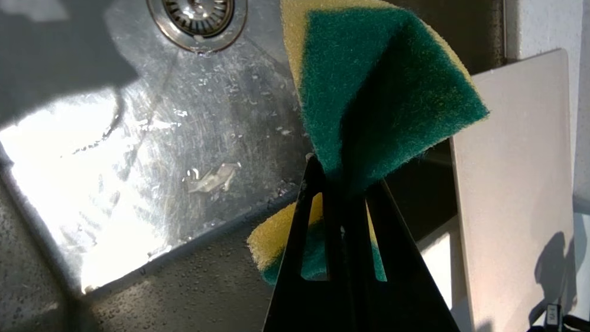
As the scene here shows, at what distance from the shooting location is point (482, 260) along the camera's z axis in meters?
0.392

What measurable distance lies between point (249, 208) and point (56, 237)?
0.702ft

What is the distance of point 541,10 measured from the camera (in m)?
0.426

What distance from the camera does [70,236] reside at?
0.393m

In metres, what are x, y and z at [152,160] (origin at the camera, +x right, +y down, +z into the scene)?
(-0.157, -0.006, 0.431)

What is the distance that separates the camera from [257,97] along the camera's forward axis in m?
0.492

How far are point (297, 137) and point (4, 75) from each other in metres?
0.322

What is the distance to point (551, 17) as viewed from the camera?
1.456 ft

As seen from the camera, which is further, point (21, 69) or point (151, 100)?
point (151, 100)

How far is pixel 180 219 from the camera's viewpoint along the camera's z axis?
45.7cm

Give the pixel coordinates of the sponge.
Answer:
(365, 85)

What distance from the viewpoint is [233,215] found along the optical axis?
0.493 metres

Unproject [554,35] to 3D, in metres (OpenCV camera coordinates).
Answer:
(0.311, -0.156, 0.454)

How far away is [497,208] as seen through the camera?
394 millimetres

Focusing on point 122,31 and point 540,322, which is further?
point 540,322

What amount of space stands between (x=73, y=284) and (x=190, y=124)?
208 mm

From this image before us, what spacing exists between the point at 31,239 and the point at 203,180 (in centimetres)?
17.8
